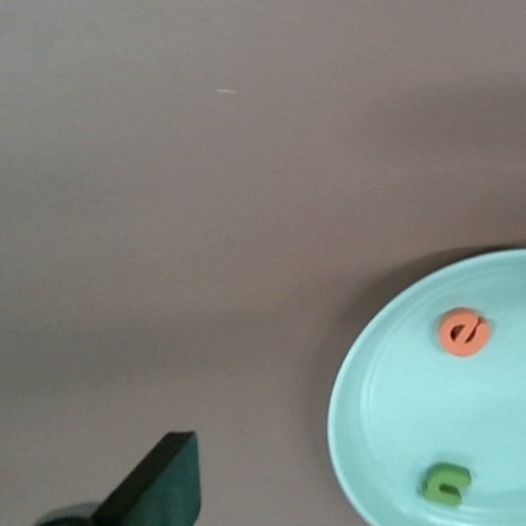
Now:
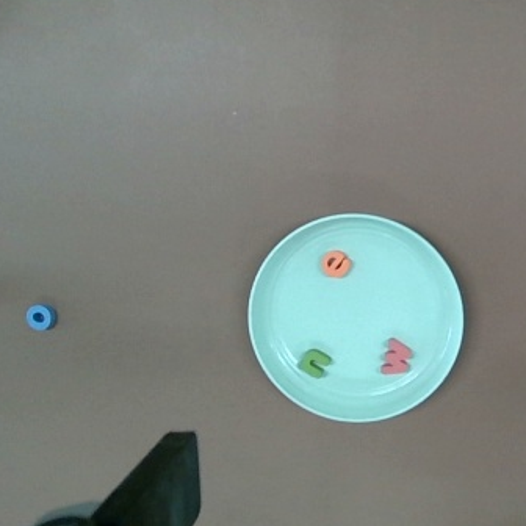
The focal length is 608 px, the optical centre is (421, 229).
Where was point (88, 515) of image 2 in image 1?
on the gripper
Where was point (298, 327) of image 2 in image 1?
[410, 438]
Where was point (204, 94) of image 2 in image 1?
[161, 64]
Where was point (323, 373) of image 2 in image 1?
[460, 497]
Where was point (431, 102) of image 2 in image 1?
out of view
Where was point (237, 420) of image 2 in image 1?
out of view
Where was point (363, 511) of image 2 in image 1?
out of view
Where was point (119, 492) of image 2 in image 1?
on the gripper
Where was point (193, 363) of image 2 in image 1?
[243, 515]
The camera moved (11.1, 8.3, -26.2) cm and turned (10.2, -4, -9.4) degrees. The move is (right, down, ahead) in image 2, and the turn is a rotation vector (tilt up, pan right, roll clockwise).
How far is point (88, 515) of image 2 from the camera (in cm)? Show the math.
In image 1: it moves with the camera, so can't triangulate
Estimated depth ≈ 11.3 cm
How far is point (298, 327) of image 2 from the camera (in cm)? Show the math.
In image 1: (410, 438)
Lens distortion: small
Corrected for the turn = (410, 438) rotated by (-10.2, 4, 9.4) degrees = (407, 566)
Shift in y = 566 − 327 = 239 px
Pixels from centre = 566 − 229 = 337 px
Depth = (focal length × move down − pixels from centre × move ahead) ÷ shift = (608 × 8.3 − 337 × (-26.2)) ÷ 239 = (5046.4 − (-8829.4)) ÷ 239 = 13875.8 ÷ 239 = 58.1 cm
